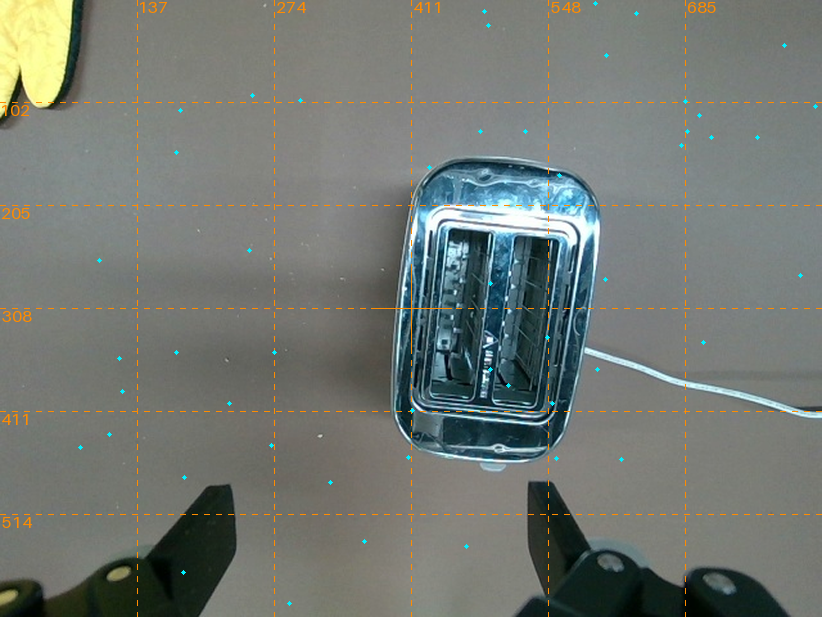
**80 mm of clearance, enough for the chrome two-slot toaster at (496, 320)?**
no

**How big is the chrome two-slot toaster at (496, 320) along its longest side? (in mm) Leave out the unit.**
248

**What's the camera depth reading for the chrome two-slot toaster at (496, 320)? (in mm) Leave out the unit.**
400

